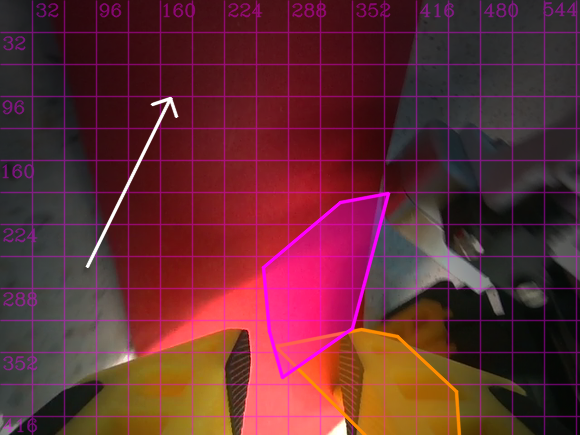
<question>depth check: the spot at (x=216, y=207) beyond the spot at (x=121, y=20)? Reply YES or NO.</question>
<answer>YES</answer>
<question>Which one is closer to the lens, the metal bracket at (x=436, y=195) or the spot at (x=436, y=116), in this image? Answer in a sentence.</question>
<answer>Comparing how far the metal bracket at (x=436, y=195) and the spot at (x=436, y=116) are from the camera, the nearer is the metal bracket at (x=436, y=195).</answer>
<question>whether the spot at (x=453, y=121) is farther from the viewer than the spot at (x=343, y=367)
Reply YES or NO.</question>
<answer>YES</answer>
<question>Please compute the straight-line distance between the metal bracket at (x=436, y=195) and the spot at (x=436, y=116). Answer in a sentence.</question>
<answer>The direct distance between the metal bracket at (x=436, y=195) and the spot at (x=436, y=116) works out to 0.106 meters.</answer>
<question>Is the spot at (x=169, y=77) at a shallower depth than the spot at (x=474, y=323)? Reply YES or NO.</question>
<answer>YES</answer>
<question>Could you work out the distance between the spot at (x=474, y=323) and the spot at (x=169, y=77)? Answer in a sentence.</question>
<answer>The spot at (x=474, y=323) and the spot at (x=169, y=77) are 0.125 meters apart.</answer>
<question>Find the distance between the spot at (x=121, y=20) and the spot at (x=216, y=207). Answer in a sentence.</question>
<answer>A string stretched from the spot at (x=121, y=20) to the spot at (x=216, y=207) would measure 0.053 meters.</answer>
